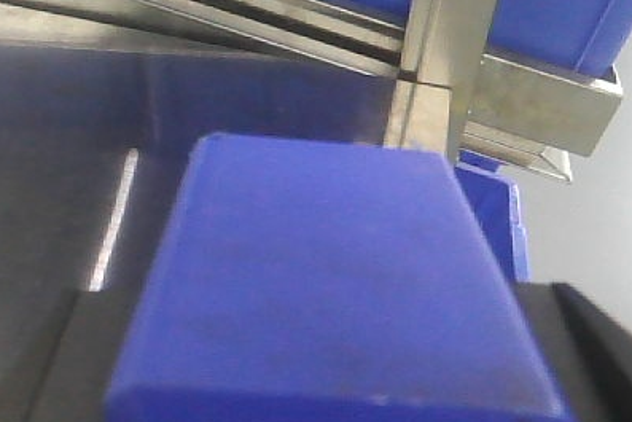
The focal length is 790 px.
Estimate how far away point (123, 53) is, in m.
0.633
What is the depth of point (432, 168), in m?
0.112
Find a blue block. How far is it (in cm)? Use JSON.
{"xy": [331, 370], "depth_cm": 7.3}
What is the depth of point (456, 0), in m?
0.612
